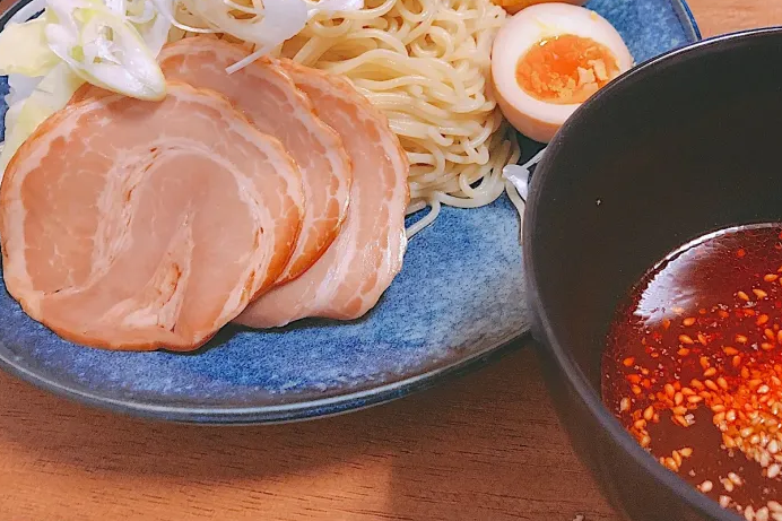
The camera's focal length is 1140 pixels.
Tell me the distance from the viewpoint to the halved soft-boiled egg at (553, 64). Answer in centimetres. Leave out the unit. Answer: 37.5
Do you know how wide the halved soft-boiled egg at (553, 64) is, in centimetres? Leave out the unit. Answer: 4.5
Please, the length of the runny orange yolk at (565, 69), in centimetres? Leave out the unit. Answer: 3.3
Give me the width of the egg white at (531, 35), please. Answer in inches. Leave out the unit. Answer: 1.8
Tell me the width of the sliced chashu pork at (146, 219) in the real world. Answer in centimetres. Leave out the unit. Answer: 8.7
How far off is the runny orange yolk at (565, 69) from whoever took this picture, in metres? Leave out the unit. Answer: 0.373
